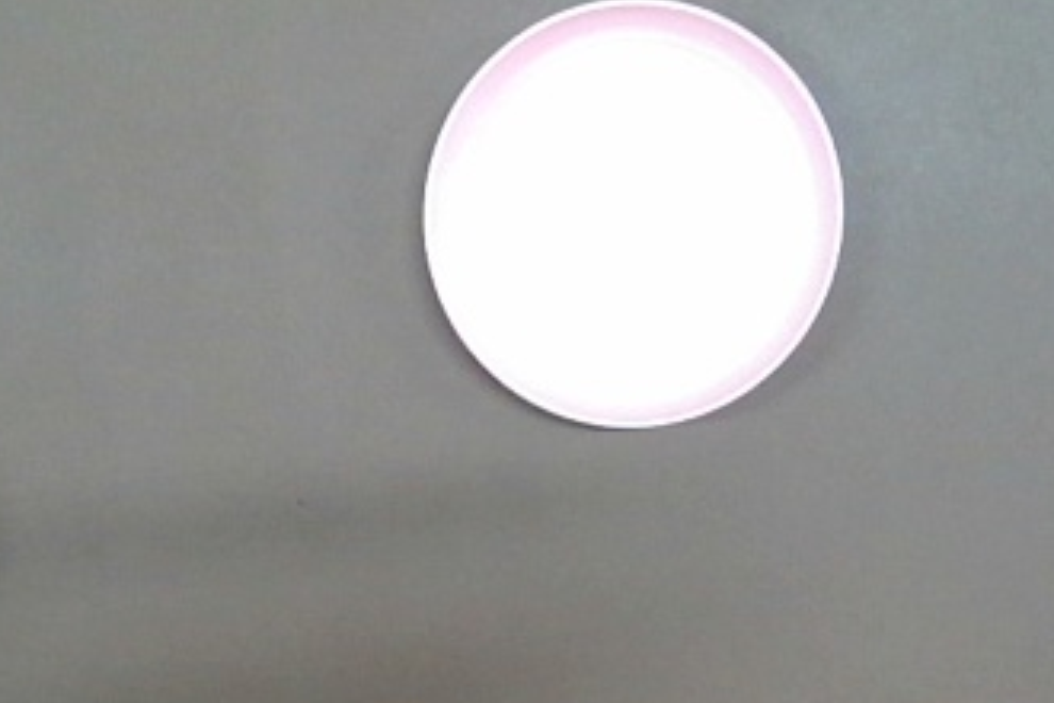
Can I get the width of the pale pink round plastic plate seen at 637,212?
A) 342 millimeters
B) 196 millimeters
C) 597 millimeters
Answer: B
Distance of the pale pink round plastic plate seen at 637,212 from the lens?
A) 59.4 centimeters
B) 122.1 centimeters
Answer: A
